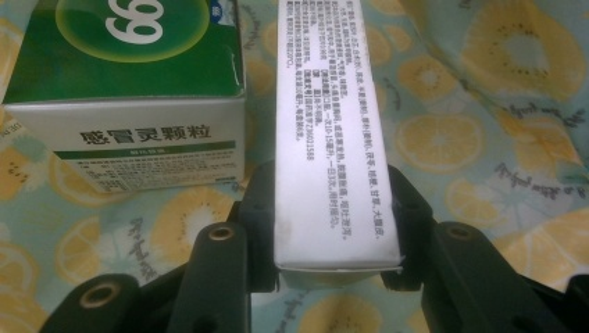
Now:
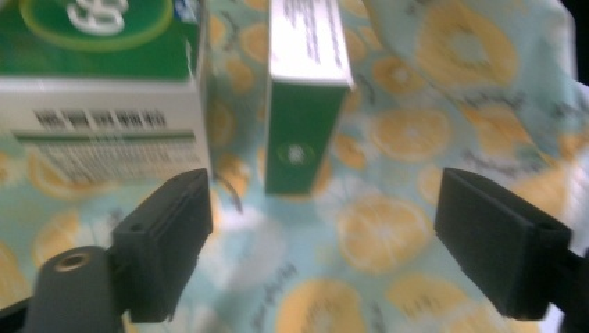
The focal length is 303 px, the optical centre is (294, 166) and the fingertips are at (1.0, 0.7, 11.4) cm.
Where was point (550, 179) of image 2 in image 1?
out of view
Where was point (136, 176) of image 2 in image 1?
[170, 183]
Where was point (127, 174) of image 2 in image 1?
[161, 181]
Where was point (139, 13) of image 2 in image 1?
[176, 18]
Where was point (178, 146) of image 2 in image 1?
[217, 154]
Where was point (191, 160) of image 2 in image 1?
[227, 166]
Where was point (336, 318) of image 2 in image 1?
out of view
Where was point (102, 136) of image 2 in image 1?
[143, 149]
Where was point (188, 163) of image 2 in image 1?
[224, 168]
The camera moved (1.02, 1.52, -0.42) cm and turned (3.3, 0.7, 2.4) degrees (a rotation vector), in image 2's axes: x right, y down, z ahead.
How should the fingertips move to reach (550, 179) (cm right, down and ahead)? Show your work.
Same point in image 1: out of view, so can't triangulate
Depth ≈ 21.9 cm
Right of the camera ≈ 18.8 cm
Down from the camera ≈ 0.9 cm
Offset = (right, down, depth) - fingertips = (18.8, 0.9, 21.9) - (1.0, 0.7, 11.4) = (17.8, 0.2, 10.5) cm
Between the fingers? no
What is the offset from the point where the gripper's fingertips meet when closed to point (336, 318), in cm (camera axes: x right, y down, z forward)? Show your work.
Same point in image 1: out of view, so can't triangulate
Depth ≈ 14.8 cm
Right of the camera = (x - centre x) * depth / focal length = (336 - 294) * 14.8 / 303 = 2.1 cm
Down from the camera = (y - centre y) * depth / focal length = (318 - 166) * 14.8 / 303 = 7.4 cm
Offset = (right, down, depth) - fingertips = (2.1, 7.4, 14.8) - (1.0, 0.7, 11.4) = (1.1, 6.7, 3.4) cm
Between the fingers? no
